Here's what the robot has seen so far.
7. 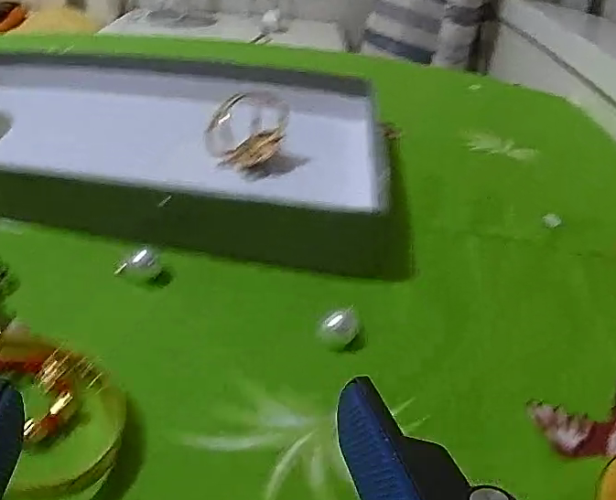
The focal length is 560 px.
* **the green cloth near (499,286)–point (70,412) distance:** 18.5 cm
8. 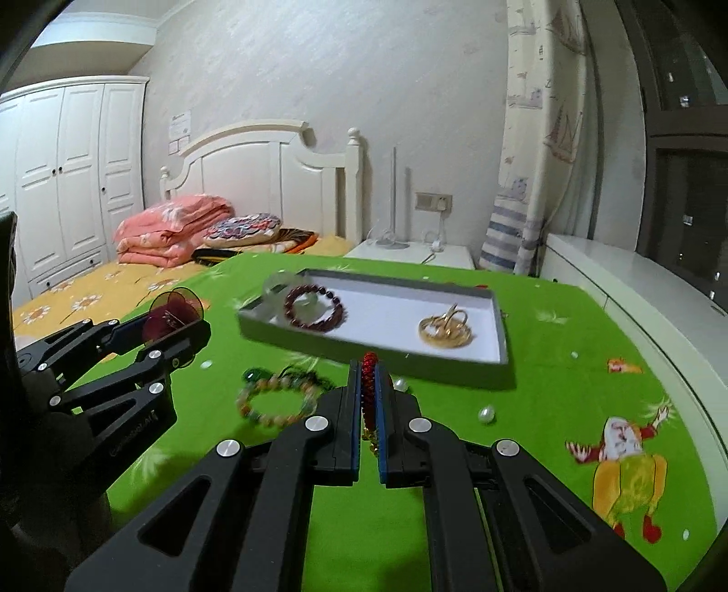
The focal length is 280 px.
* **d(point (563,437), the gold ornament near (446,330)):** 17.5 cm
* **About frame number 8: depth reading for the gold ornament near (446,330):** 30.7 cm
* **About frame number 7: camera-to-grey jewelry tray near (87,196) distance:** 22.0 cm
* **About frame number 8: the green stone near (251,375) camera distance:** 24.8 cm
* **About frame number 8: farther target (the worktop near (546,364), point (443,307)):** point (443,307)
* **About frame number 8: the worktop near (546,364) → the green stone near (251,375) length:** 30.8 cm
